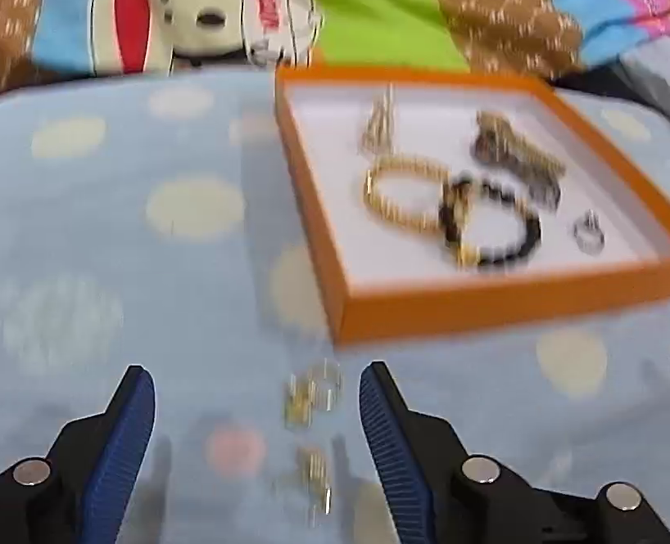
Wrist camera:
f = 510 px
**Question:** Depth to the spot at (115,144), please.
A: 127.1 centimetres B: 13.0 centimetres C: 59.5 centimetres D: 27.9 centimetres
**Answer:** D: 27.9 centimetres

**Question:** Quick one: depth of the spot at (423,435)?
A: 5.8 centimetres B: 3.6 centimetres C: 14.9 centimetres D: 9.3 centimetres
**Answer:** D: 9.3 centimetres

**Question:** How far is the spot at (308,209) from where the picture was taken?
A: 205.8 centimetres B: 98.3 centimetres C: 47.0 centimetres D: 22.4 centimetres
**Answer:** D: 22.4 centimetres

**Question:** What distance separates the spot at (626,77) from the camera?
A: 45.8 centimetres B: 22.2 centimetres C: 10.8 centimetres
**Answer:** A: 45.8 centimetres

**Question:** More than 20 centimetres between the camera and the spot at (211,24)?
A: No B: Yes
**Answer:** B: Yes

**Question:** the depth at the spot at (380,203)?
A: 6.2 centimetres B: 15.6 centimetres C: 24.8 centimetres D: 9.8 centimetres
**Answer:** C: 24.8 centimetres

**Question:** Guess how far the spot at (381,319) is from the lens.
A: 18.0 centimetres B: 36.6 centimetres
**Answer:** A: 18.0 centimetres

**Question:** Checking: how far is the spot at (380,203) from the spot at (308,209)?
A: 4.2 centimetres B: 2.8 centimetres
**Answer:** A: 4.2 centimetres

